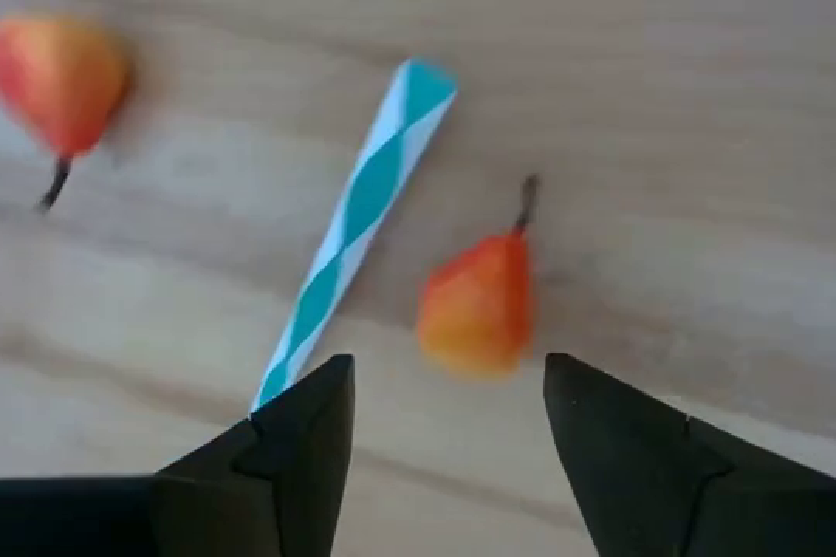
[INFO] TCP proximity winner the red-orange pear seen at (58,68) vs the blue-and-white striped stick: The blue-and-white striped stick
[INFO] gripper move toward the elongated orange-red fruit seen at (477,311): Right: 0.7 cm / up: 1.1 cm / forward: 0.7 cm
